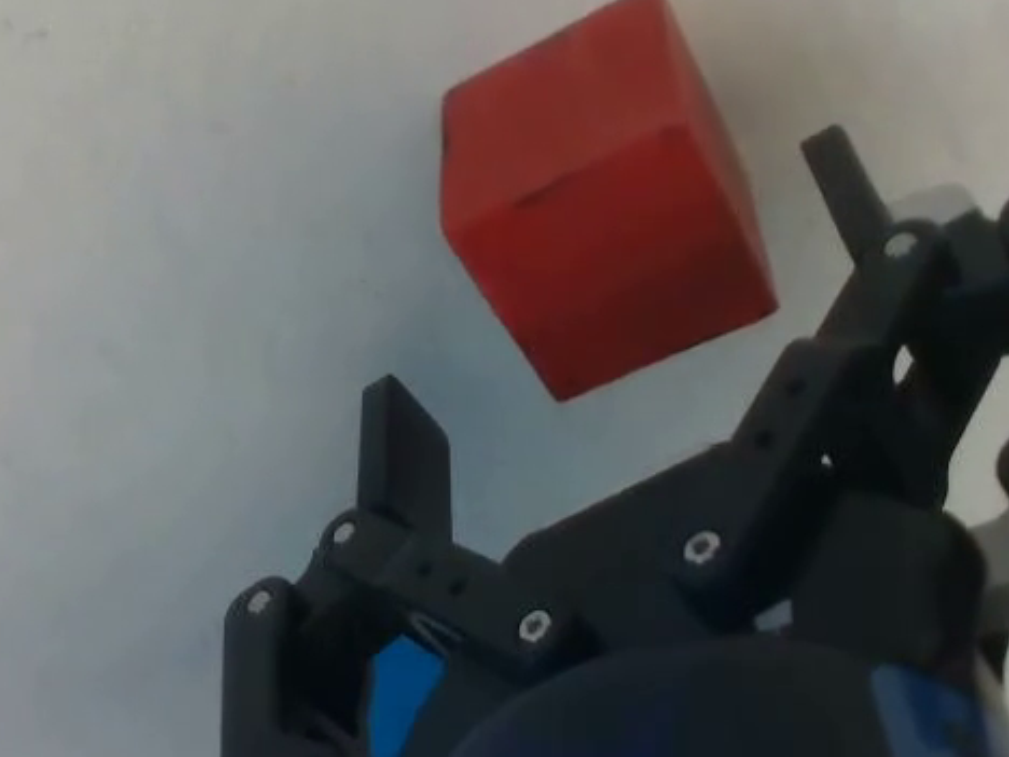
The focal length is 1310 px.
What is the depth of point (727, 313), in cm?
25.3
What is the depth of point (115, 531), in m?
0.37
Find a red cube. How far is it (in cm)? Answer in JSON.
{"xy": [593, 197], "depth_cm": 23.5}
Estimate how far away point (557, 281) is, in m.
0.25
